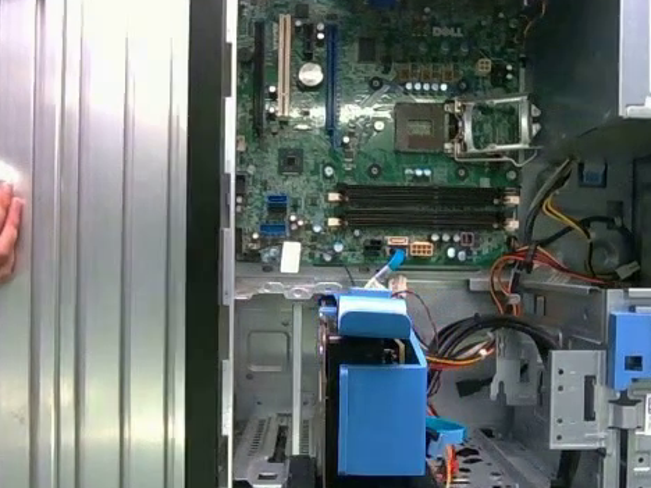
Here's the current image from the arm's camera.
1. Is the distance from the camera to point (141, 369) greater than the distance to point (564, 46)? True or false?
true
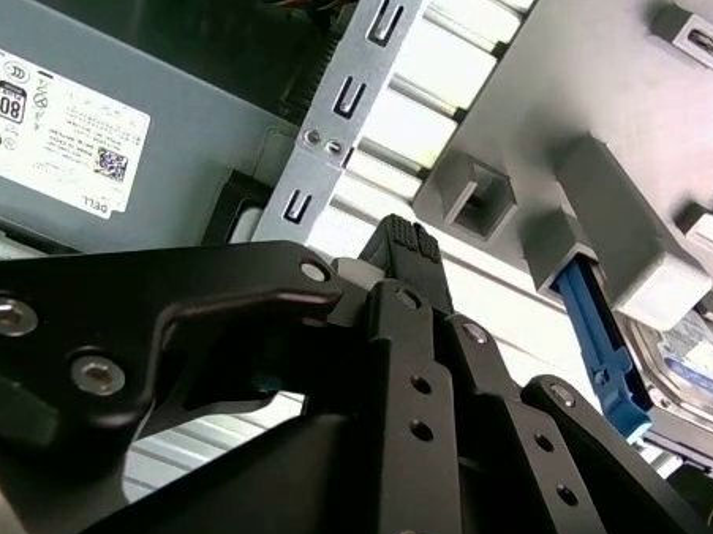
2. Is the distance from the camera to point (117, 116) greater than the distance to point (677, 411)? True or false?
false
